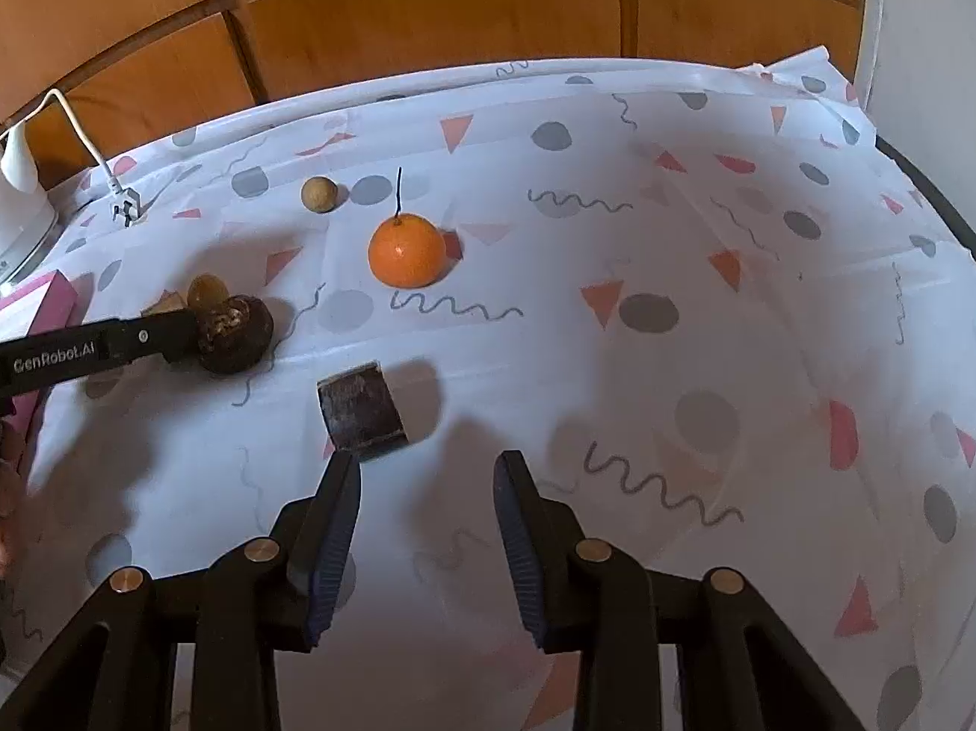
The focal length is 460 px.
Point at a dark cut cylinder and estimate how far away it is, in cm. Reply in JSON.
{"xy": [362, 409], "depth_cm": 16.2}
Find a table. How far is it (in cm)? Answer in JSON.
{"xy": [698, 237], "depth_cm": 23.9}
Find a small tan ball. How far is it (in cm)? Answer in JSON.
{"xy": [318, 194], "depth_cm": 29.6}
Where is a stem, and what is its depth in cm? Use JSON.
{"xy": [398, 196], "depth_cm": 30.5}
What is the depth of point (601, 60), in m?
0.39
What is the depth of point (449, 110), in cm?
38.0
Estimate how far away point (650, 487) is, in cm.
15.4
